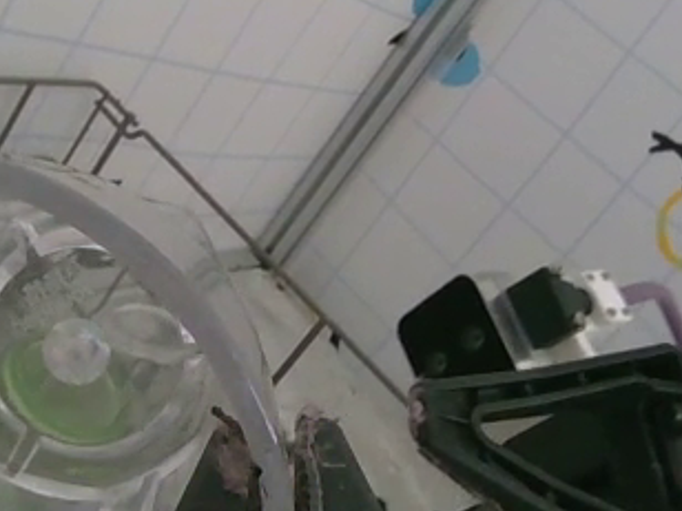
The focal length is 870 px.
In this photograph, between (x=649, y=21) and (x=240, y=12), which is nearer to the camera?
(x=240, y=12)

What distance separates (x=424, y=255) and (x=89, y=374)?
27.64 inches

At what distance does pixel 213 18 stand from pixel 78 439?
0.483 metres

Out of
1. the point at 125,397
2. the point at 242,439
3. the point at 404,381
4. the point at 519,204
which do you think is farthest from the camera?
the point at 404,381

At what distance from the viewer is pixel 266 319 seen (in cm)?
79.8

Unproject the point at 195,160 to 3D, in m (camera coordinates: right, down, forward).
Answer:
(-0.123, -0.081, 0.725)

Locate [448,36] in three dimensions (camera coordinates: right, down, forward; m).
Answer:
(0.100, -0.205, 0.806)

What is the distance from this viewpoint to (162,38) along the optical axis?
0.580m

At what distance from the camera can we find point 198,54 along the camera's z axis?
2.035ft

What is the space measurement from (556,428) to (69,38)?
0.399 metres

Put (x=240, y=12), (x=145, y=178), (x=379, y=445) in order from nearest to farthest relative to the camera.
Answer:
(x=240, y=12) → (x=145, y=178) → (x=379, y=445)

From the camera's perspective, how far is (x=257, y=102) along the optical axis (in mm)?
724

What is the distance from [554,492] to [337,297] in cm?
72.2

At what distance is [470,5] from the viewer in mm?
790

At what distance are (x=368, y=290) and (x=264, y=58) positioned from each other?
0.973 ft

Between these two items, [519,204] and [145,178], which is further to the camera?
[519,204]

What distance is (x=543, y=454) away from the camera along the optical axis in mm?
246

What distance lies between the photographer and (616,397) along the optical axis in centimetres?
21.4

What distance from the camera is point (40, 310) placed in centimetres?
16.9

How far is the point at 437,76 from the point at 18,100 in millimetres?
432

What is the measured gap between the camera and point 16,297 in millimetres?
168

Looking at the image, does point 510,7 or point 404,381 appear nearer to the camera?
point 510,7

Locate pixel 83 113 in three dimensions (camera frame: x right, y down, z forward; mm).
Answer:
(-178, -98, 581)
